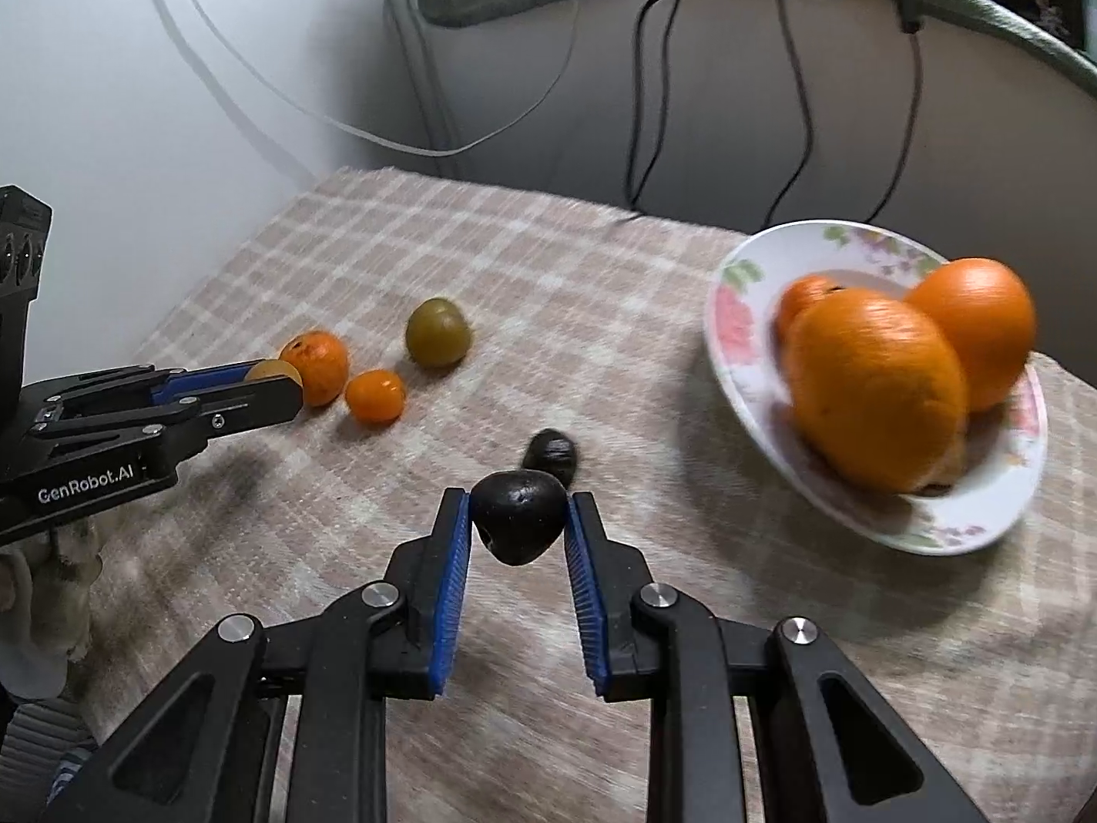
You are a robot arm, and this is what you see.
Quick one: depth of the dark fruit located at <518, 508>?
=> 11.2 centimetres
need width of the dark fruit located at <518, 508>
=> 2.4 centimetres
How far from the floral white plate located at <737, 330> is the dark fruit located at <518, 508>?
=> 12.3 centimetres
